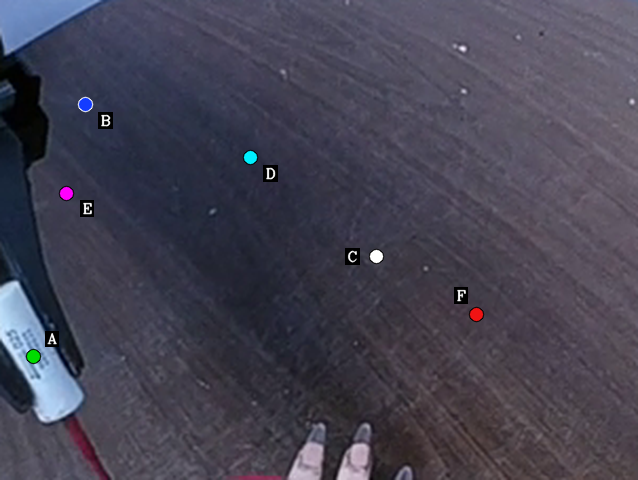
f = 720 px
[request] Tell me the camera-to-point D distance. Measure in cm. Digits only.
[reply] 49.5
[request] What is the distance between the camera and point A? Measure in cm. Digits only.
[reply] 20.5
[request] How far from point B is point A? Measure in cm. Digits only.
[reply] 41.9
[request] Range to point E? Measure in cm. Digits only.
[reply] 50.6
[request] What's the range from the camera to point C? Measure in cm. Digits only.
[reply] 41.9
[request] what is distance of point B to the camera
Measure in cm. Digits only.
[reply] 58.0
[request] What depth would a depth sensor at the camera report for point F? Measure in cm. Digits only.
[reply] 38.2
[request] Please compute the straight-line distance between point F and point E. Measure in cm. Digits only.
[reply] 30.7
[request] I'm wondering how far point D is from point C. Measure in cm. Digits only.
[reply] 13.0
